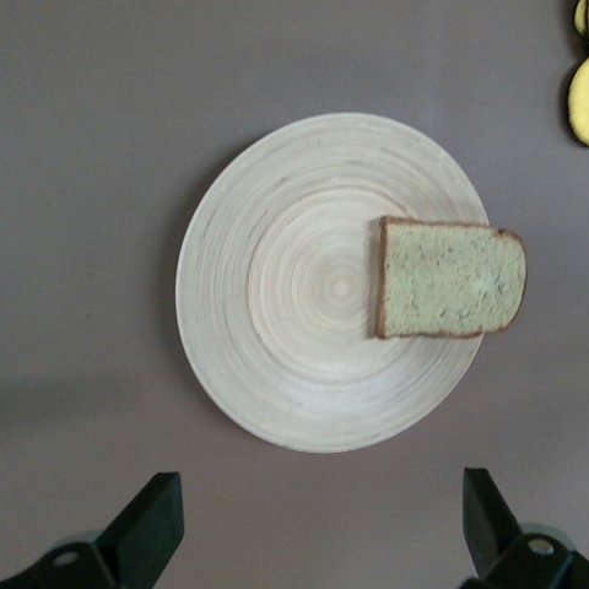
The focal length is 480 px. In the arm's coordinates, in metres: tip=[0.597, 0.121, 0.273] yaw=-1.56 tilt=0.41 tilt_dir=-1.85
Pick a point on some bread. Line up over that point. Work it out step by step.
Bread: at (453, 276)
Going straight down, the gripper lands at: (222, 319)
Error right in the picture ≈ 0.212 m
Error up in the picture ≈ 0.022 m
Picture right, in the arm's axes = (cos(yaw), sin(yaw)) = (cos(-1.56), sin(-1.56)) = (0.011, -1.000)
Picture up, in the arm's axes = (-sin(yaw), cos(yaw)) = (1.000, 0.011)
Move = error right × picture right + error up × picture up = 0.212 × (0.011, -1.000) + 0.022 × (1.000, 0.011) = (0.024, -0.212) m
New position = tip + move = (0.597, 0.121) + (0.024, -0.212) = (0.621, -0.091) m
Length of the move = √(0.024² + (-0.212)²) = 0.213 m
Already lined up (within 0.02 m)? 0.213 ≥ 0.02, so no
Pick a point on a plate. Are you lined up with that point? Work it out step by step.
Plate: at (279, 269)
Going straight down, the gripper lands at: (222, 319)
Error right in the picture ≈ 0.054 m
Error up in the picture ≈ 0.036 m
Picture right, in the arm's axes = (cos(yaw), sin(yaw)) = (cos(-1.56), sin(-1.56)) = (0.011, -1.000)
Picture up, in the arm's axes = (-sin(yaw), cos(yaw)) = (1.000, 0.011)
Move = error right × picture right + error up × picture up = 0.054 × (0.011, -1.000) + 0.036 × (1.000, 0.011) = (0.037, -0.054) m
New position = tip + move = (0.597, 0.121) + (0.037, -0.054) = (0.634, 0.067) m
Length of the move = √(0.037² + (-0.054)²) = 0.065 m
Lined up (within 0.02 m)? 0.065 ≥ 0.02, so no
